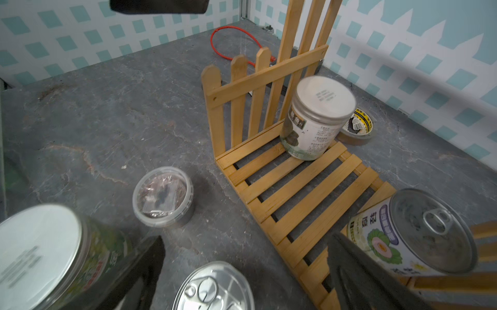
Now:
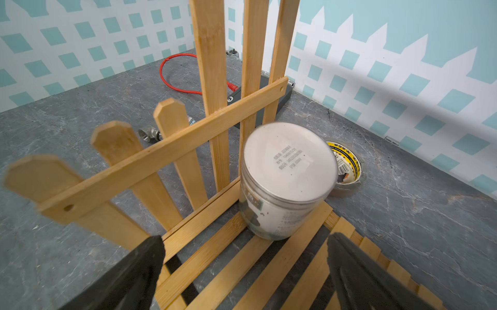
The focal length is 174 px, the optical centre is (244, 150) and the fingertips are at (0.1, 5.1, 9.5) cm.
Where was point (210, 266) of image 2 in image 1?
[259, 171]
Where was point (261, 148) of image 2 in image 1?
[308, 88]
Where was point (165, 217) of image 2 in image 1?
[235, 135]
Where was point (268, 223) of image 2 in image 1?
[305, 140]
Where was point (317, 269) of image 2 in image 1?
[329, 182]
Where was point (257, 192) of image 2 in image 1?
[304, 114]
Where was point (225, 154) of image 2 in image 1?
[275, 103]
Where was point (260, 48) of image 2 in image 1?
[317, 20]
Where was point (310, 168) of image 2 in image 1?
[339, 103]
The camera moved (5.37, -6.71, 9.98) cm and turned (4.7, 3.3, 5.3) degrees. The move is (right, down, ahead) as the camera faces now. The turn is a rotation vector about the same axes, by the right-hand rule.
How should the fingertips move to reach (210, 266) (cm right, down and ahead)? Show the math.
Same point in image 1: (259, 171)
Lens distortion: small
With the camera's turn undone = (259, 171) rotated by (-4.7, -3.3, -5.3) degrees = (252, 185)
Shift in y = 185 - 266 = -81 px
Pixels from centre = 185 - 150 = 35 px
Depth = (focal length * move down - pixels from centre * move ahead) / shift = (174 * (-6.71) - 35 * 9.98) / (-81) = (-1167.54 - 349.3) / (-81) = -1516.84 / (-81) = 18.7 cm
Right of the camera ~ -3.7 cm
Down from the camera ~ 11.7 cm
From the fingertips = (right, down, depth) - fingertips = (-3.7, 11.7, 18.7) - (0.1, 5.1, 9.5) = (-3.8, 6.6, 9.2) cm
Between the fingers? no
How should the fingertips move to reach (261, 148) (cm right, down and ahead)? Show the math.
Same point in image 1: (308, 88)
Lens distortion: small, but non-square pixels can throw off triangulation
Depth by eye ~ 16.3 cm
Right of the camera = (x - centre x) * depth / focal length = (261 - 244) * 16.3 / 174 = 1.6 cm
Down from the camera = (y - centre y) * depth / focal length = (148 - 150) * 16.3 / 174 = -0.2 cm
From the fingertips = (right, down, depth) - fingertips = (1.6, -0.2, 16.3) - (0.1, 5.1, 9.5) = (1.5, -5.3, 6.8) cm
Between the fingers? no
